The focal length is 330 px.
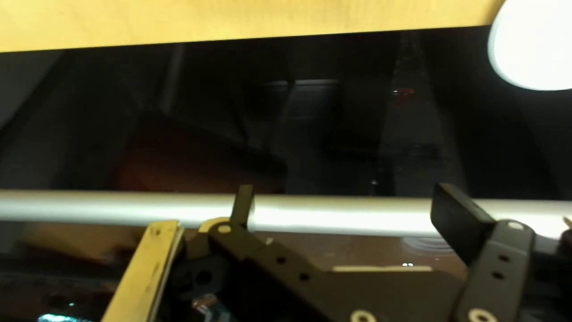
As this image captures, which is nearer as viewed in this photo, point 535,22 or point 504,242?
point 504,242

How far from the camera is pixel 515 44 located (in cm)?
31.5

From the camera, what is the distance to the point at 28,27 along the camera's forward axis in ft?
1.189

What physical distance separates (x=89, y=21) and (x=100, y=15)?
18mm

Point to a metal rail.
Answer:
(339, 216)

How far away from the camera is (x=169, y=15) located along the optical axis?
334 millimetres

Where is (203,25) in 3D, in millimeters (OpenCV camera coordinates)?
(-86, -141, 339)

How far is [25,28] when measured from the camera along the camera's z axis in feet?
1.193

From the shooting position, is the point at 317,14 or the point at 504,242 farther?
the point at 317,14

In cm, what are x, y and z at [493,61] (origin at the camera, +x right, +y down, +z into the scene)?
(20.6, -10.1, 32.8)

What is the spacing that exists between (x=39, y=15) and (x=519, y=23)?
0.478m

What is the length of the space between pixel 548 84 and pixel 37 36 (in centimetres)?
56.2

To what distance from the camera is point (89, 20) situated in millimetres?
349

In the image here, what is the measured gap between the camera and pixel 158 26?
0.345 meters

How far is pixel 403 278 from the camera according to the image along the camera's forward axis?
0.090 meters

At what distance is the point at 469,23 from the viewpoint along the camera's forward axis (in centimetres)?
30.9

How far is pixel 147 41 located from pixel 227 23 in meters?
0.097
